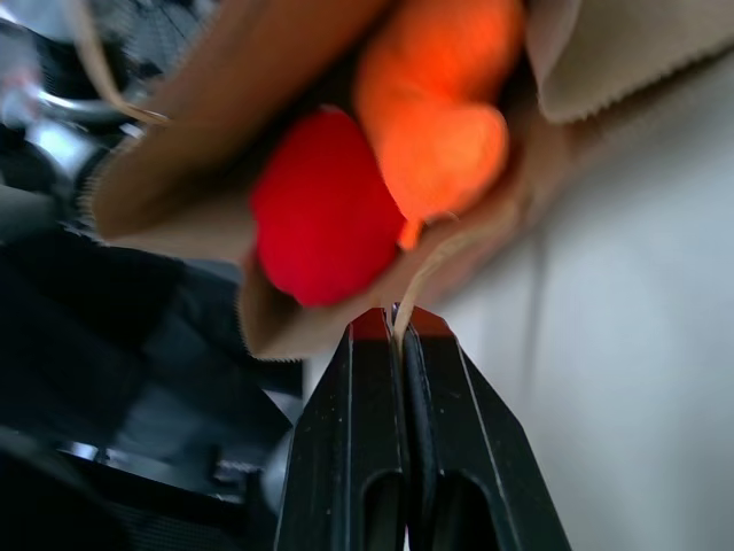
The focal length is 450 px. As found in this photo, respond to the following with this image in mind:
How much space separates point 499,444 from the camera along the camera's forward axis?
0.060 m

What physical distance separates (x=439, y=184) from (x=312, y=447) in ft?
0.313

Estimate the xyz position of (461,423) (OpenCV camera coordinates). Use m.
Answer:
(0.014, 0.020, 0.062)

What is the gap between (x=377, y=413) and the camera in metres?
0.062

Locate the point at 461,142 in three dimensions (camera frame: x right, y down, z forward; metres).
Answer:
(0.029, -0.038, 0.130)

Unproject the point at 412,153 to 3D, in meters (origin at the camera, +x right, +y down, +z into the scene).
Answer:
(0.016, -0.038, 0.141)

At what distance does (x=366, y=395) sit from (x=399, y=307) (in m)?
0.024

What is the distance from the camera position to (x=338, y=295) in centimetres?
16.2

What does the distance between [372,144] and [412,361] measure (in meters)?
0.102

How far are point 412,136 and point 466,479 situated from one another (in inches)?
4.31

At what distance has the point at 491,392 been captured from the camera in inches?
2.64

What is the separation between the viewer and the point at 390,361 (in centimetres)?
7.1

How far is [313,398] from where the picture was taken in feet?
0.220

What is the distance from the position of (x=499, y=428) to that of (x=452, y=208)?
0.294 ft

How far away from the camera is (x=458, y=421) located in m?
0.062

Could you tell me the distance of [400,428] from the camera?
6.1 cm

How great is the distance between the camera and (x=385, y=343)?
75 mm
